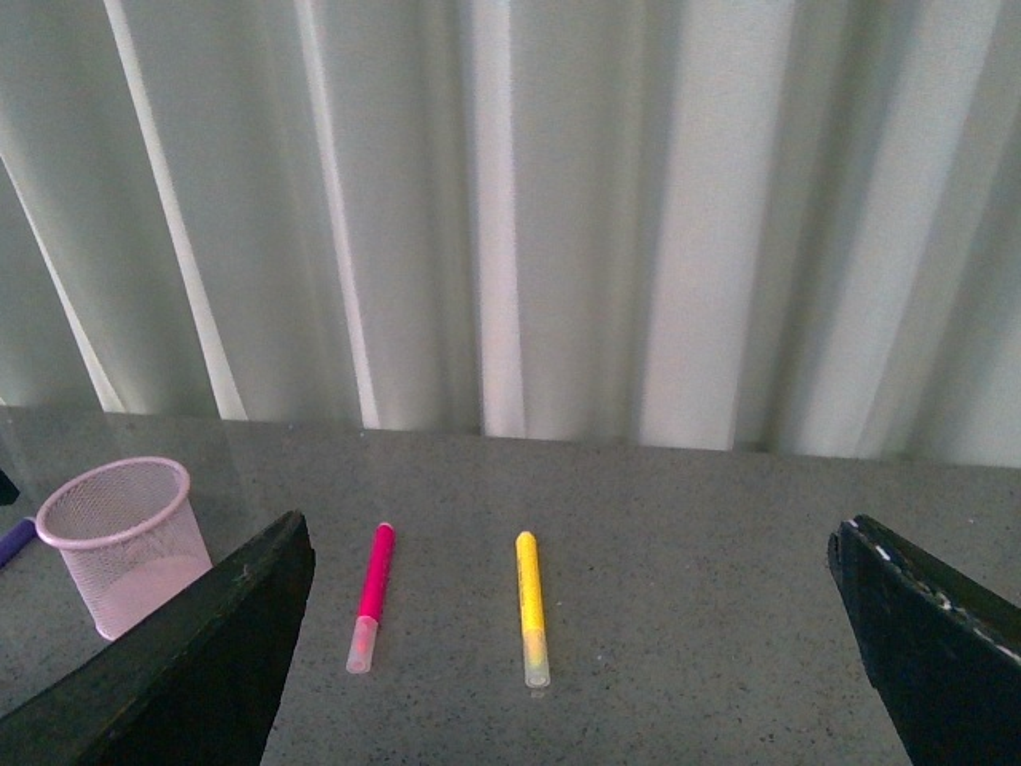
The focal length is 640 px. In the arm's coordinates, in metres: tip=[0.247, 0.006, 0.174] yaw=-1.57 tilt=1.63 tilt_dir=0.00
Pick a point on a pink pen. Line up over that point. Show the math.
Pink pen: pixel (370, 610)
Spot straight below the gripper: below the picture
Gap right in the picture ≈ -0.115 m
Gap up in the picture ≈ 0.250 m
Picture right, in the arm's axes = (cos(yaw), sin(yaw)) = (cos(-1.57), sin(-1.57)) = (0.001, -1.000)
Picture up, in the arm's axes = (-sin(yaw), cos(yaw)) = (1.000, 0.001)
Move = gap right · picture right + gap up · picture up = -0.115 · (0.001, -1.000) + 0.250 · (1.000, 0.001) = (0.250, 0.115) m
Goal = tip + move = (0.247, 0.006) + (0.250, 0.115) = (0.497, 0.121) m
Distance to move = √(0.250² + 0.115²) = 0.275 m
Lined up before moving (within 0.02 m)? 0.275 ≥ 0.02, so no
